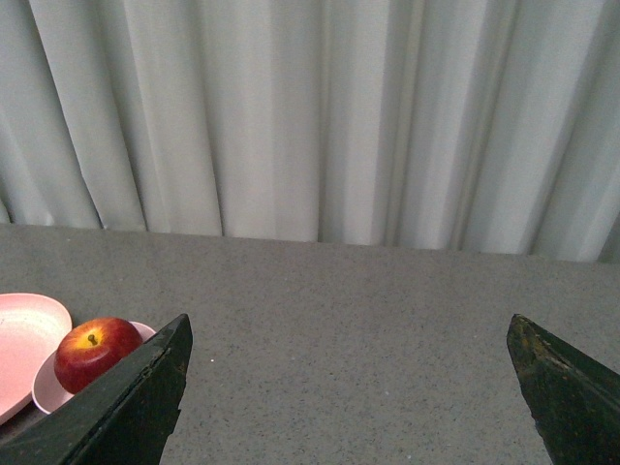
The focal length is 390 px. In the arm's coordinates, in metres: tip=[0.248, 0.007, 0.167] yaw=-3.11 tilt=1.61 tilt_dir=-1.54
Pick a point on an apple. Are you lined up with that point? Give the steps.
Apple: at (96, 351)
Spot straight below the gripper: below the picture
Offset right in the picture ≈ -0.204 m
Offset up in the picture ≈ 0.181 m
Picture right, in the arm's axes = (cos(yaw), sin(yaw)) = (cos(-3.11), sin(-3.11)) = (-1.000, -0.032)
Picture up, in the arm's axes = (-sin(yaw), cos(yaw)) = (0.032, -1.000)
Move = offset right × picture right + offset up × picture up = -0.204 × (-1.000, -0.032) + 0.181 × (0.032, -1.000) = (0.210, -0.174) m
Target = tip + move = (0.248, 0.007) + (0.210, -0.174) = (0.458, -0.167) m
Length of the move = √(0.210² + (-0.174)²) = 0.273 m
Lined up (within 0.02 m)? 0.273 ≥ 0.02, so no
